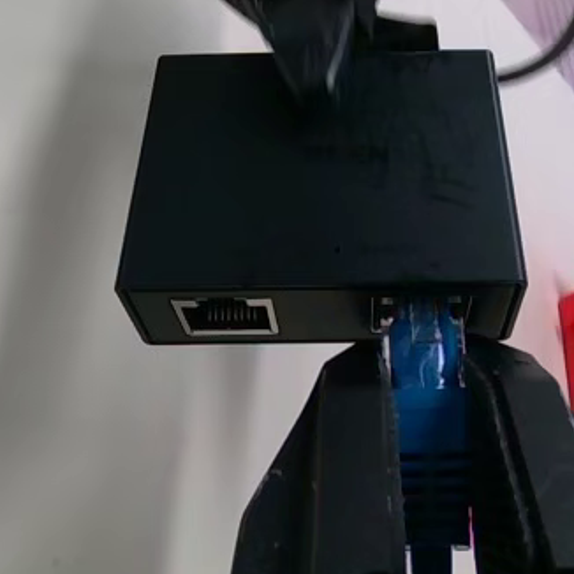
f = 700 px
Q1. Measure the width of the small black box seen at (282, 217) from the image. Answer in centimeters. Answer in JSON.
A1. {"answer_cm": 3.9}

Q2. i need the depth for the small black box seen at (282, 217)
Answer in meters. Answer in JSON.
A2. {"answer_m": 0.108}

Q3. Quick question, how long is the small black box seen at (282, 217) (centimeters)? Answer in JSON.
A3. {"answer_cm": 6.0}

